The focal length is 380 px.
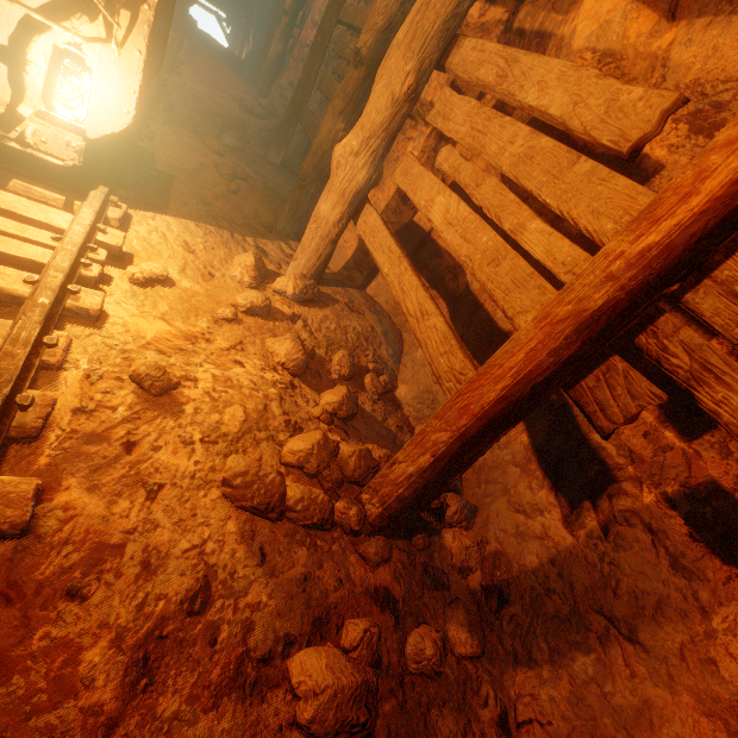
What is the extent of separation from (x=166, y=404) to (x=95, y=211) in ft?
5.48

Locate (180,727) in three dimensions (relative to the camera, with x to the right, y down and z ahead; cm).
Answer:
(-62, 118, 125)

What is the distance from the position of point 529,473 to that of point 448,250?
82.5 inches

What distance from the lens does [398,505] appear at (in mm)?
1920

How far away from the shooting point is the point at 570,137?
89.9 inches

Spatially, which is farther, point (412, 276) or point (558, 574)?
point (412, 276)

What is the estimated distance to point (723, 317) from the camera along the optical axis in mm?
1226

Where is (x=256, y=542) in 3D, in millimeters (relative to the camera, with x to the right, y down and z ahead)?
(-511, 782, 1720)

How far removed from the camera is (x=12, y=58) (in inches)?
83.1

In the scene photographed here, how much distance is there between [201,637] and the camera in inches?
56.1

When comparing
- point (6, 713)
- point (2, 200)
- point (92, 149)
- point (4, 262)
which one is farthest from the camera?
point (92, 149)

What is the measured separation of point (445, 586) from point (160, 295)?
273 centimetres

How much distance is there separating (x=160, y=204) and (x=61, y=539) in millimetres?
3031

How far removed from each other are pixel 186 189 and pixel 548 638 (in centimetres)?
460

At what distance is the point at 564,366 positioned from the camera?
1451 millimetres

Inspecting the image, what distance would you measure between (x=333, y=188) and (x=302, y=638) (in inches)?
128

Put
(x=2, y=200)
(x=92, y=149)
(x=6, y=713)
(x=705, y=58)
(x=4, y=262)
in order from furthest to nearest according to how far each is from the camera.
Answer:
(x=92, y=149), (x=2, y=200), (x=4, y=262), (x=705, y=58), (x=6, y=713)

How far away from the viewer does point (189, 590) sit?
1501 mm

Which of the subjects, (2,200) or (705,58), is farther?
(2,200)

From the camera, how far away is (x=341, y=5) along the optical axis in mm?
5263

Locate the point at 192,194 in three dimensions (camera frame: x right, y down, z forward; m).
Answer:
(-1.81, -1.79, 3.86)

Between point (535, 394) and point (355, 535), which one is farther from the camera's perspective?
point (355, 535)

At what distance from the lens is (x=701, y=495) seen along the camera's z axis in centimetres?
160
